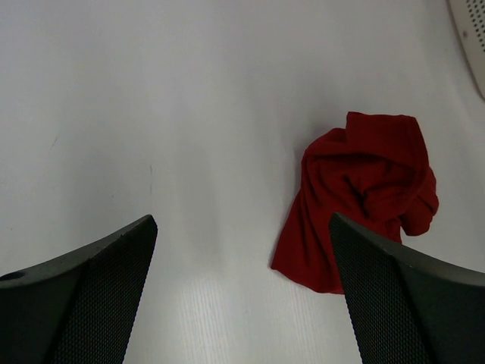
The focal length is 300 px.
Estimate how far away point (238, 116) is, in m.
0.410
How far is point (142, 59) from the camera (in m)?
0.394
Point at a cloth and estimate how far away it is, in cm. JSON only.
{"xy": [366, 171], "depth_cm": 34.3}
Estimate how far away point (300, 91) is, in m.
0.444
